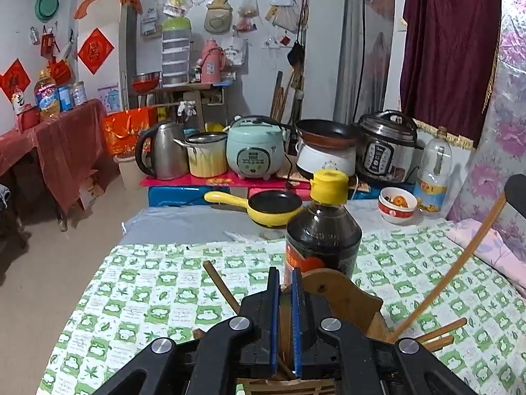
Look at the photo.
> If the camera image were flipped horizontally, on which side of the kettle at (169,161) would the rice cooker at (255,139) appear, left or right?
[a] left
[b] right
a
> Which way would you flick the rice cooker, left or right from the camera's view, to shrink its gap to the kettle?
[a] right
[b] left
b
